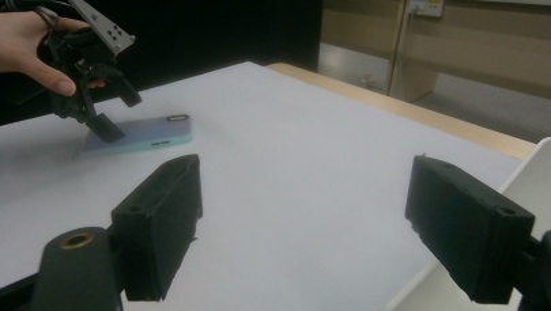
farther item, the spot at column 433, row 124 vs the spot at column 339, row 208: The spot at column 433, row 124
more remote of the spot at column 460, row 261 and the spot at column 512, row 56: The spot at column 512, row 56
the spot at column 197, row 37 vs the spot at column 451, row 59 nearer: The spot at column 197, row 37
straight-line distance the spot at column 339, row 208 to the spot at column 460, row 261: 220 mm
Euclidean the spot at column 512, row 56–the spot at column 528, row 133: 586 mm
